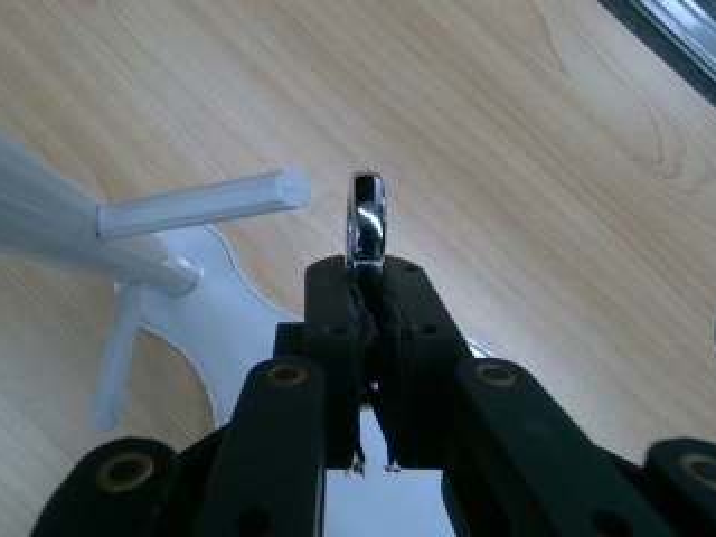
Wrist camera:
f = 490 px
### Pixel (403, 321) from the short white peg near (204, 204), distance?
Roughly 4.3 centimeters

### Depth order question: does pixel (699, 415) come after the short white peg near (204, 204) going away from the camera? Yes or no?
Yes

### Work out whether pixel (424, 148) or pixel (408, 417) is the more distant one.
Pixel (424, 148)

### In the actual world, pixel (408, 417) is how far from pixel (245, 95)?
Roughly 21.7 centimeters

